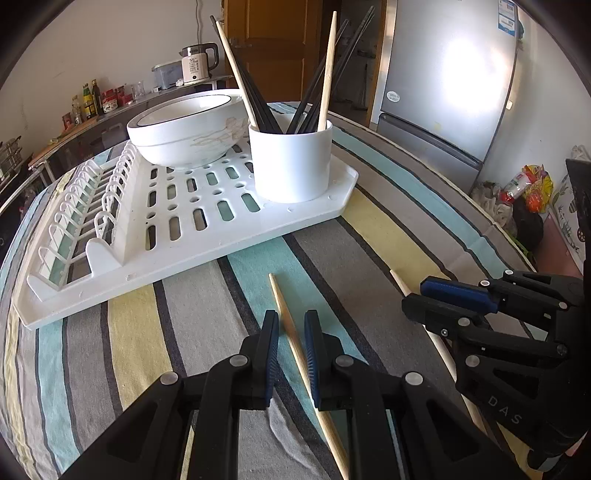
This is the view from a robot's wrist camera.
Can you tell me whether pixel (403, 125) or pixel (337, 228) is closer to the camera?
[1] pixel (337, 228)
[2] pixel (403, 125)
[1] pixel (337, 228)
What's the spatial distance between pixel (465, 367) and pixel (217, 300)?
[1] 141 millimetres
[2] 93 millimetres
[1] 141 millimetres
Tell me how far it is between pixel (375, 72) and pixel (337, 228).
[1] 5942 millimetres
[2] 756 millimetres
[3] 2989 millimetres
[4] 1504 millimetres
[3] 2989 millimetres
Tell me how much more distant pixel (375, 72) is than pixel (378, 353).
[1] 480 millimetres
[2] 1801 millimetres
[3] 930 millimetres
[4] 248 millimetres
[2] 1801 millimetres
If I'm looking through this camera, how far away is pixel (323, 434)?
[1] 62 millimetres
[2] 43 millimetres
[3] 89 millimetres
[3] 89 millimetres
